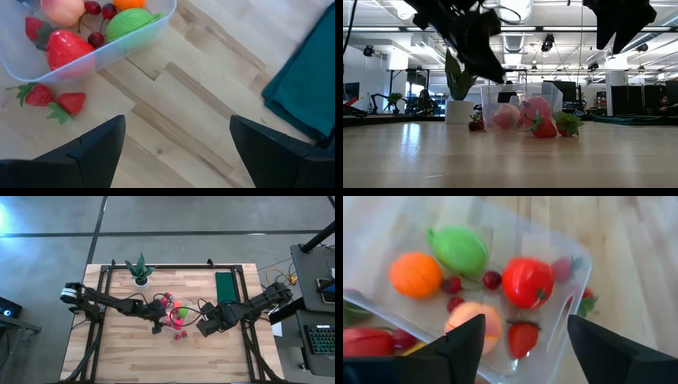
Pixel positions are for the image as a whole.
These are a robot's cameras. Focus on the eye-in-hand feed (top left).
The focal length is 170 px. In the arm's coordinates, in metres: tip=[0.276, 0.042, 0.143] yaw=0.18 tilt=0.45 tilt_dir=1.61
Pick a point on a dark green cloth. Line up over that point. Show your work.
Dark green cloth: pixel (309, 99)
Going straight down, the gripper lands at: (166, 114)
Offset right in the image ≈ 0.242 m
Offset up in the image ≈ 0.024 m
Image right, in the arm's axes = (cos(yaw), sin(yaw)) = (cos(0.18), sin(0.18)) = (0.984, 0.179)
Image up, in the arm's axes = (-sin(yaw), cos(yaw)) = (-0.179, 0.984)
Move = offset right × image right + offset up × image up = 0.242 × (0.984, 0.179) + 0.024 × (-0.179, 0.984) = (0.234, 0.067) m
Goal = tip + move = (0.276, 0.042) + (0.234, 0.067) = (0.510, 0.109) m
Length of the move = √(0.234² + 0.067²) = 0.243 m
Lined up to begin with (within 0.02 m)? 0.243 ≥ 0.02, so no
